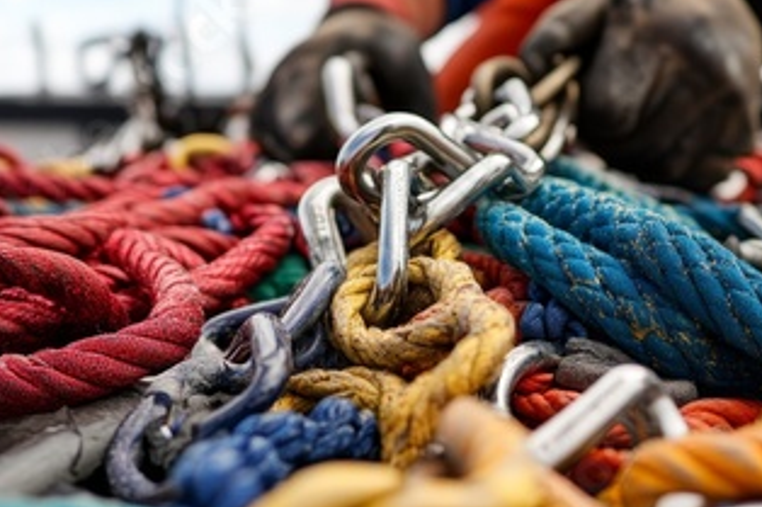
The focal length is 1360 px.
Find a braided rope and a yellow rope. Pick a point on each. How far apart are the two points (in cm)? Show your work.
Braided rope: pixel (251, 474), depth ~ 54.7 cm
Yellow rope: pixel (411, 350), depth ~ 69.8 cm
Offset in the image plane ~ 7.1 cm
Depth offset = 69.8 - 54.7 = 15.1 cm
Straight-line distance = sqrt(offset in the image plane**2 + depth offset**2) = sqrt(7.1**2 + 15.1**2) = 16.7 cm
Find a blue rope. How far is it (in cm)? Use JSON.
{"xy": [663, 292], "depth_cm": 75.6}
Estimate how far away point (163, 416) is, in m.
0.672
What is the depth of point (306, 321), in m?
0.731
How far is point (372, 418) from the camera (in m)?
0.674
